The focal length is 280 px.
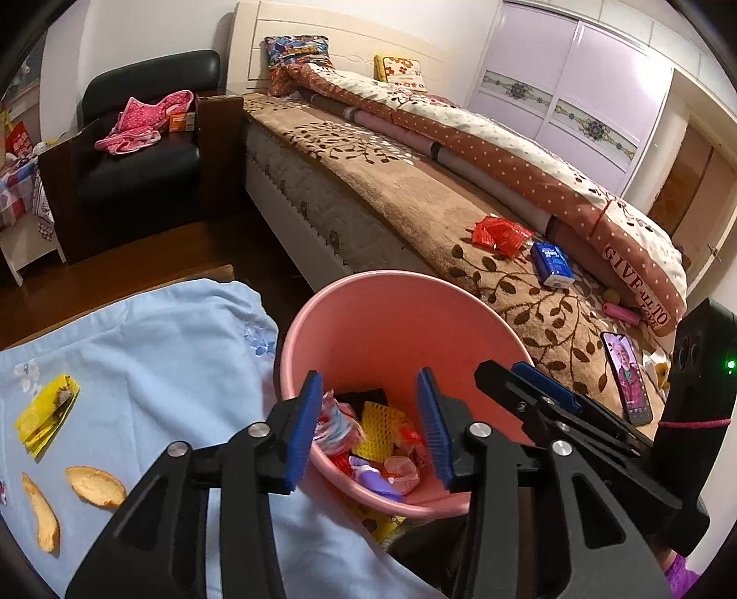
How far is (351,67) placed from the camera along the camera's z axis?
1.362 metres

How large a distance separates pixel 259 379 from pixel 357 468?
0.602 ft

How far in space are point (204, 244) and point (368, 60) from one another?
159.5cm

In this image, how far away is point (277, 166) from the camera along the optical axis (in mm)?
778

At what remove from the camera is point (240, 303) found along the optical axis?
0.830 feet

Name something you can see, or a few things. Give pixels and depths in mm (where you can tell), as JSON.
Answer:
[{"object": "phone", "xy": [626, 377]}, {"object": "pink bin", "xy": [368, 303], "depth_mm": 279}, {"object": "blue tissue pack", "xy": [550, 265], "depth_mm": 353}, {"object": "black armchair", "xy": [137, 170]}, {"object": "blue cloth", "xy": [137, 360], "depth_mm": 178}, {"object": "yellow wrapper", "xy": [46, 414]}]

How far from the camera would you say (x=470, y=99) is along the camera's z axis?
87.27 inches

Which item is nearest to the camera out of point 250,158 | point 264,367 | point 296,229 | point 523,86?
point 264,367

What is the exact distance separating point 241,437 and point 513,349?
0.258 m

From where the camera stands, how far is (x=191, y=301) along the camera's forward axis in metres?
0.227

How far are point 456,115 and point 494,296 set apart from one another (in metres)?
0.491

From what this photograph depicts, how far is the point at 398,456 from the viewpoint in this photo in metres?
0.333

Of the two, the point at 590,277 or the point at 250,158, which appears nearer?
the point at 590,277

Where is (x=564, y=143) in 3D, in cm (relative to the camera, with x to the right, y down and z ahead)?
(169.5, -139.4, 173.3)

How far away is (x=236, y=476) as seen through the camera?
0.181ft

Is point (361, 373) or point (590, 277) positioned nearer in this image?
point (361, 373)

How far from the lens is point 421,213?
0.441 meters

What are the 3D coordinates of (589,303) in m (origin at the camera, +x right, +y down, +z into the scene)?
(0.367, 0.000, 0.368)
